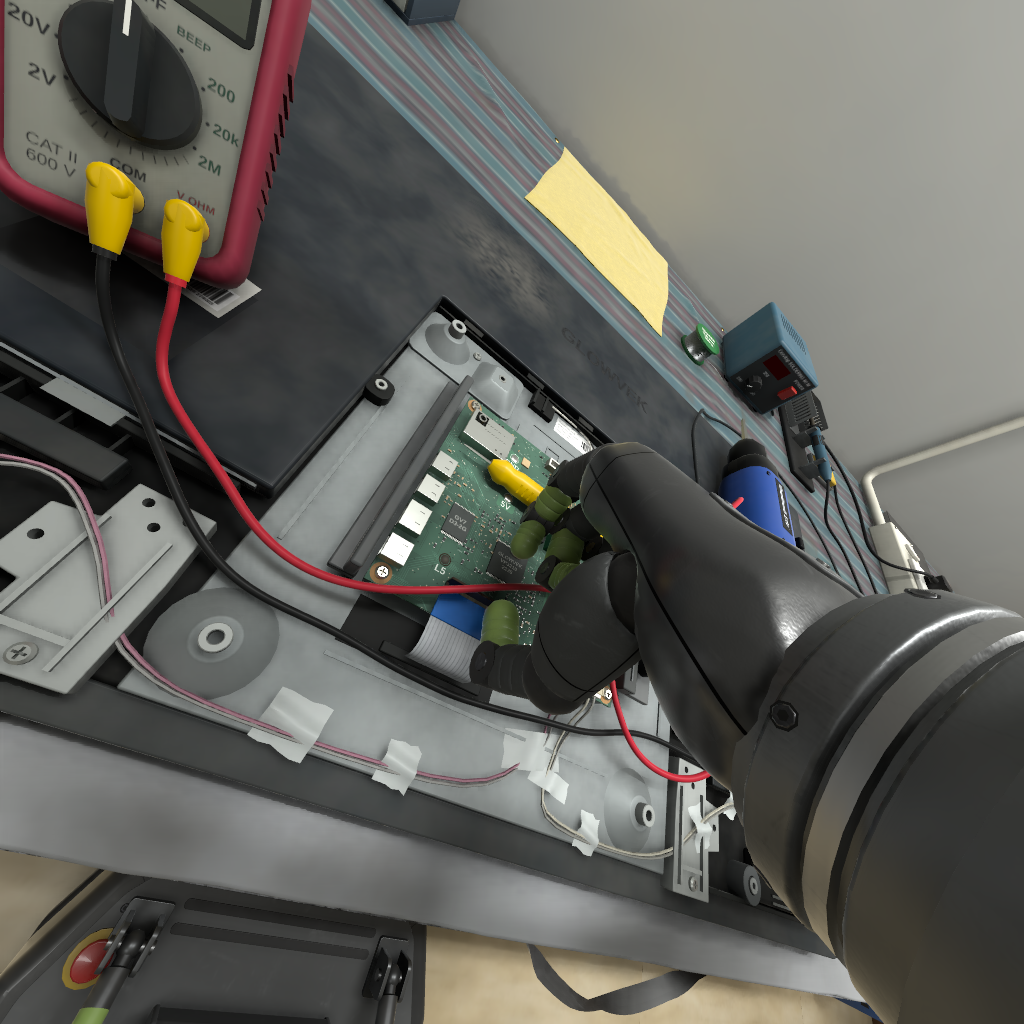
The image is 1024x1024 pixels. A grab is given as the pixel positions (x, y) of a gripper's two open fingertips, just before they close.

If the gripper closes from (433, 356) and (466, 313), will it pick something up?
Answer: Yes

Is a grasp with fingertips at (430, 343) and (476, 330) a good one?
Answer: Yes

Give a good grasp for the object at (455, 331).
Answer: [[434, 352], [469, 319]]

